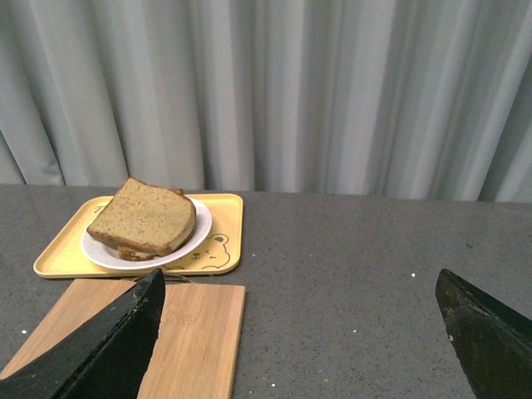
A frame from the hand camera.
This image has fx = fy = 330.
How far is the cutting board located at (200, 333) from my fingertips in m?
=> 0.316
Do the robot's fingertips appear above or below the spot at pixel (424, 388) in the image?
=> above
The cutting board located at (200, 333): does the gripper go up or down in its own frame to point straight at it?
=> down
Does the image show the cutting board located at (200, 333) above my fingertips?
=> no
